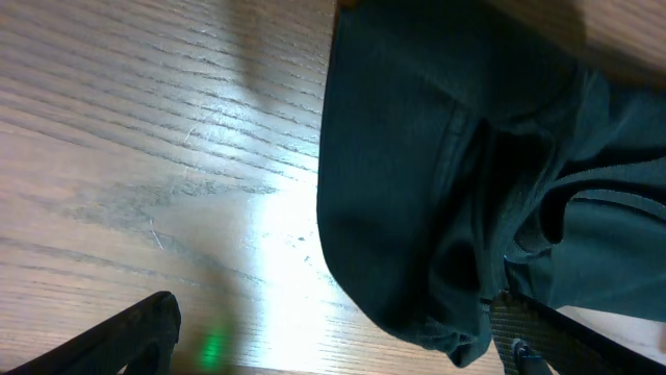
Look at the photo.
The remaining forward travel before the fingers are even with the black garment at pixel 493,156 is 75mm.
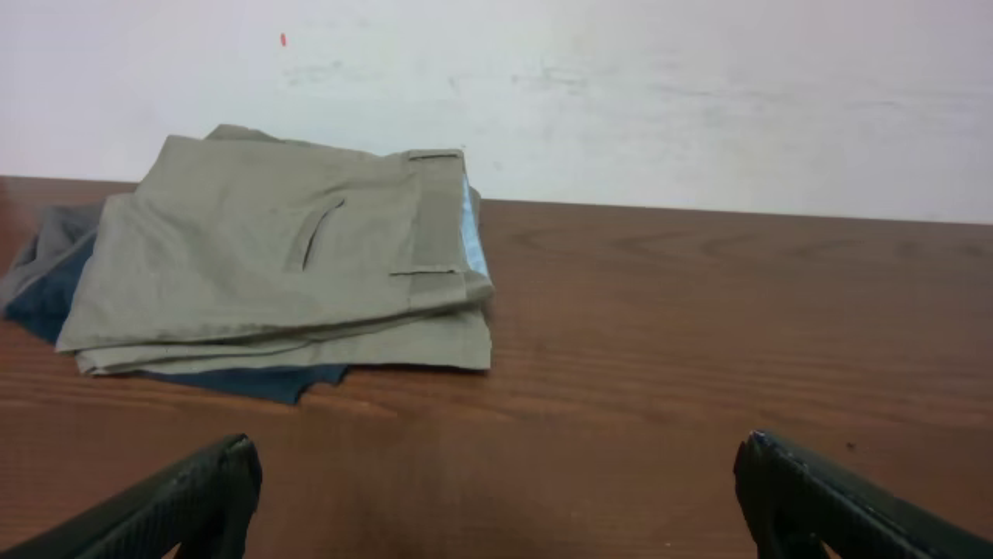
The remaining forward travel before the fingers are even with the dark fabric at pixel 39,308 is 244mm.
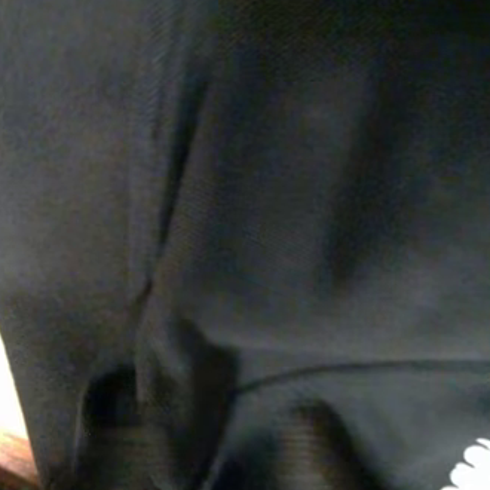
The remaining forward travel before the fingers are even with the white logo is 31mm.
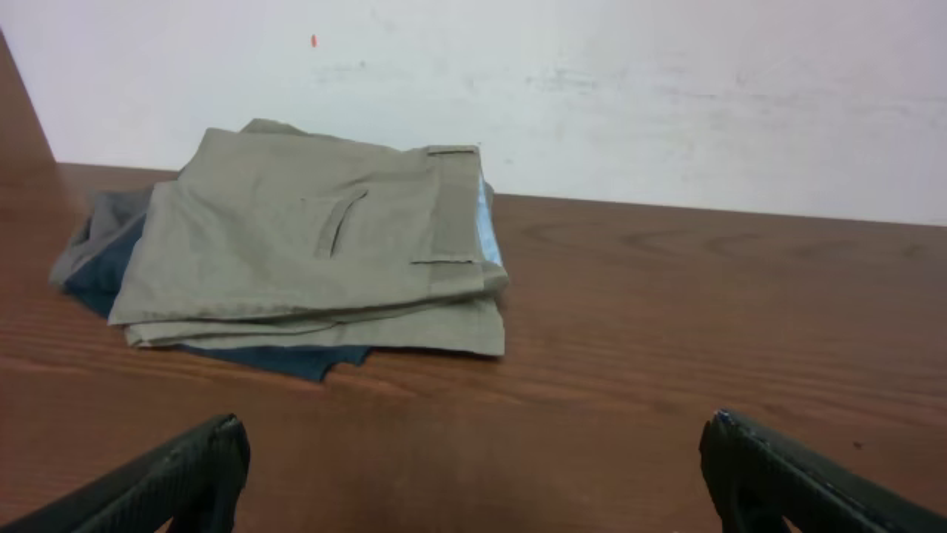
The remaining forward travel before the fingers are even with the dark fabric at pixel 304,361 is 198mm.
